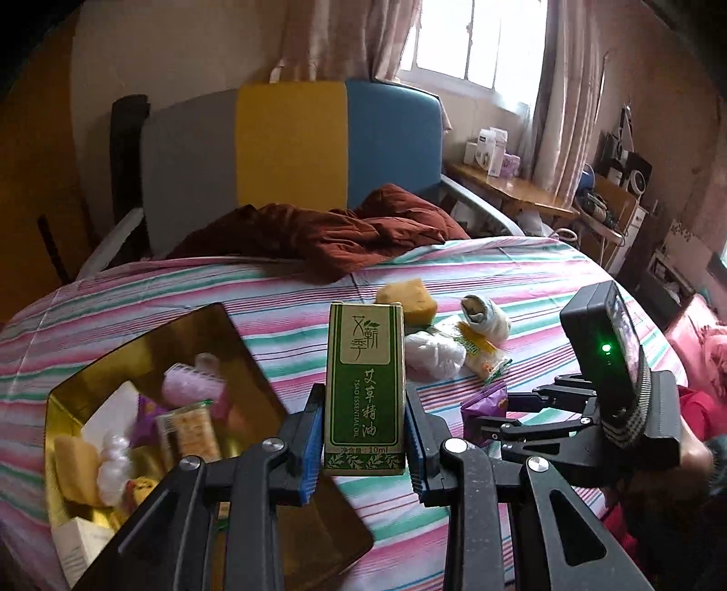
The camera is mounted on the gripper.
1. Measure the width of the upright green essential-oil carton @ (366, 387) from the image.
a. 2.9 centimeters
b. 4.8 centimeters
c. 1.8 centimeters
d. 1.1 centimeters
a. 2.9 centimeters
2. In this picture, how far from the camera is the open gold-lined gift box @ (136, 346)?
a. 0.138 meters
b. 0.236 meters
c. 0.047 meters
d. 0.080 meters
b. 0.236 meters
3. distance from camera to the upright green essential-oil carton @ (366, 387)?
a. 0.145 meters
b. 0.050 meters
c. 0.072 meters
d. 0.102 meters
d. 0.102 meters
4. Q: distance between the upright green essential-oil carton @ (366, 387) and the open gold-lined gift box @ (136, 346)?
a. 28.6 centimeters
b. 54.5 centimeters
a. 28.6 centimeters
